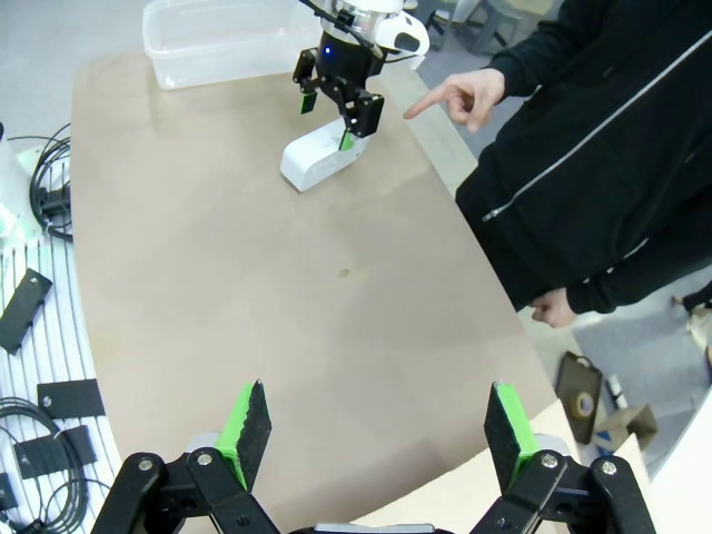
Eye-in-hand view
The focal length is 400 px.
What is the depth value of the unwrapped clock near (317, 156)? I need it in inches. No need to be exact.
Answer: 21
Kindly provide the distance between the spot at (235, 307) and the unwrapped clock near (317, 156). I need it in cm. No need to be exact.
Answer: 23
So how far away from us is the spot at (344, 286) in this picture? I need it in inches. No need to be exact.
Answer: 22
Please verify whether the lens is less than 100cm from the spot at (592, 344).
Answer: Nope.
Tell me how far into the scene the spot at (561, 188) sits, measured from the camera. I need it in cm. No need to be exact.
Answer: 59
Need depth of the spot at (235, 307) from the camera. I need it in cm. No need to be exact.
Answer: 50
